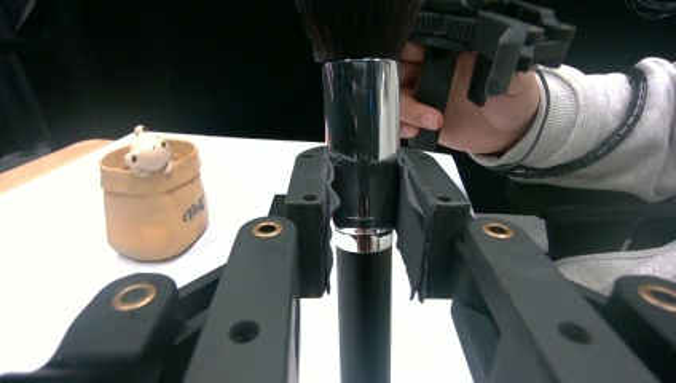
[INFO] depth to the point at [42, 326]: 0.22 metres.
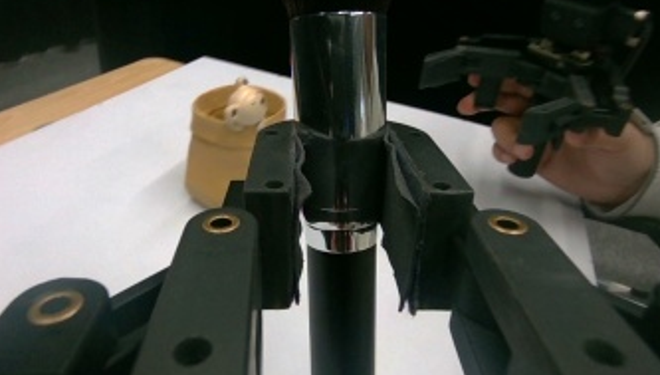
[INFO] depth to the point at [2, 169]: 0.34 metres.
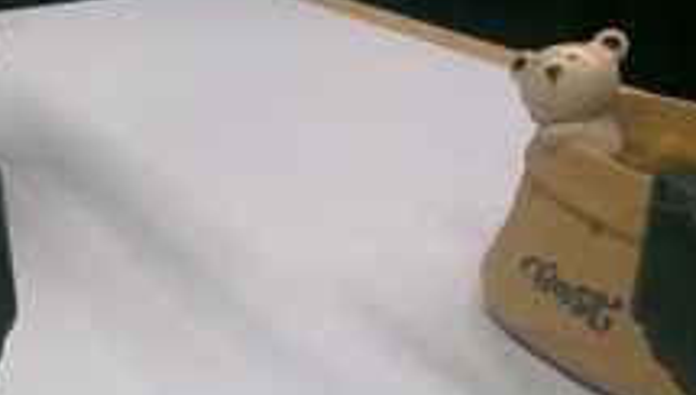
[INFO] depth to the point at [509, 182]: 0.36 metres.
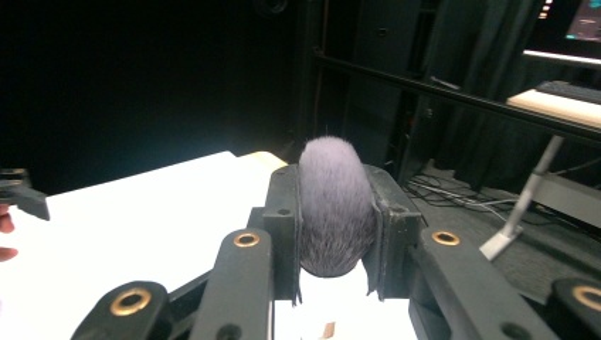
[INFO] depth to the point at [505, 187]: 1.82 metres.
